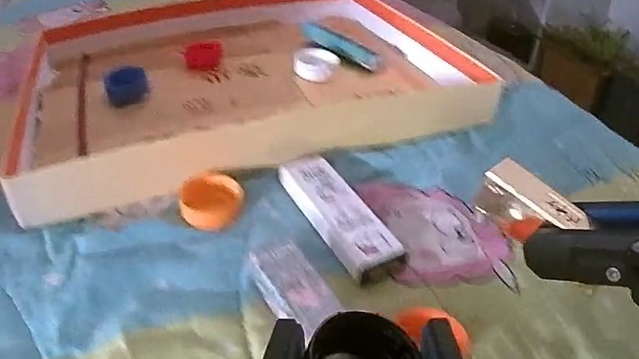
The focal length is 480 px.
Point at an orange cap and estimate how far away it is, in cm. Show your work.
Pixel: (211, 200)
Edge pixels: (179, 203), (243, 203)
Size in pixels = 243 - 179 = 64 px
True size: about 3.0 cm
Distance from the camera = focal length * true size / size in pixels = 480 * 3.0 / 64 = 22.5 cm
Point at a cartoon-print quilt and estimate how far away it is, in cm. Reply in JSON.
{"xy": [102, 331], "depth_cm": 16.5}
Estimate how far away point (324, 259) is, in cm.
20.9
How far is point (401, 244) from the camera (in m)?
0.22
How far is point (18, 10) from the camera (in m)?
0.48
